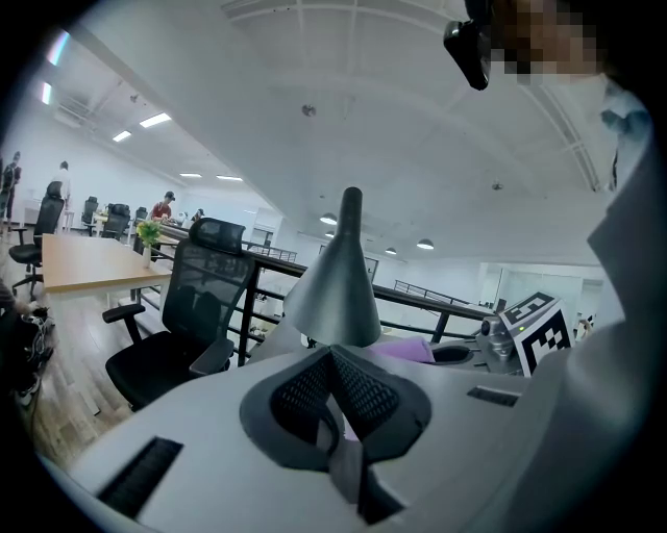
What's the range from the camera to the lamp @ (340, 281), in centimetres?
18.7 centimetres
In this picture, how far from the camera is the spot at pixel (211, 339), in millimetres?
658 millimetres
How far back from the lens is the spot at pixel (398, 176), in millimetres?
3043 millimetres
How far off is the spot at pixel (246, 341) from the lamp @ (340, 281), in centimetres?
115.3 centimetres
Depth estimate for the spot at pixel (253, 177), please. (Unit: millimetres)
2739 millimetres
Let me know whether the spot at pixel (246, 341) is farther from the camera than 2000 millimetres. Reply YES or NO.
NO
